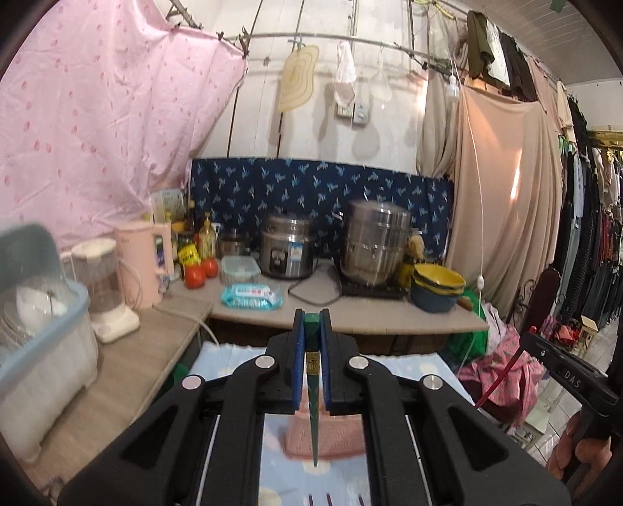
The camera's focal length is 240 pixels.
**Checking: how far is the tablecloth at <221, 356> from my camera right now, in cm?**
The tablecloth at <221, 356> sits about 53.2 cm away.

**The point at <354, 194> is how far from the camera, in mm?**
It's about 1188 mm away.

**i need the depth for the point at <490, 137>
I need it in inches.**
36.9 in from the camera.

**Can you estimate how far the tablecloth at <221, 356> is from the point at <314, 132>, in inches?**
Somewhere around 46.0 in.

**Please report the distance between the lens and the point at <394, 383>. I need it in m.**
About 0.061 m.

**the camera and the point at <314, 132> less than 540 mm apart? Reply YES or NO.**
NO

